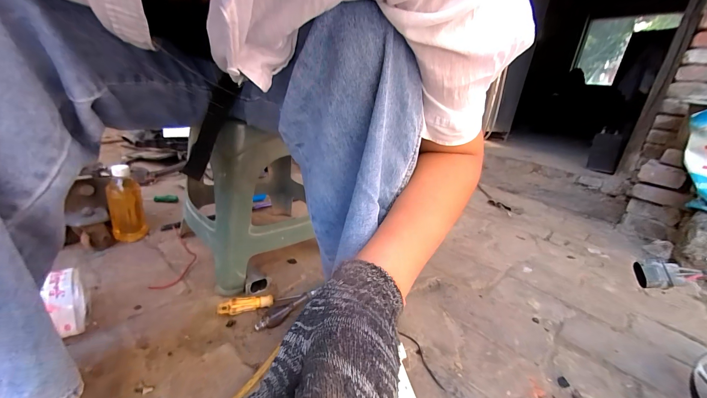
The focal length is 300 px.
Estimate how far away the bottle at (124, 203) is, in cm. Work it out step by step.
Edge pixels: (117, 164), (133, 242)
True size across the line of sight ≈ 18.7 cm
Size in the image = √((133 - 117)² + (242 - 164)²) = 80 px
Depth = focal length · true size / size in the image = 300 · 18.7 / 80 = 70.1 cm
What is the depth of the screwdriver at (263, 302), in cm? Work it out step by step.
Edge pixels: (216, 310), (300, 294)
True size across the line of sight ≈ 16.1 cm
Size in the image = √((300 - 216)² + (310 - 294)²) = 86 px
Depth = focal length · true size / size in the image = 300 · 16.1 / 86 = 56.2 cm
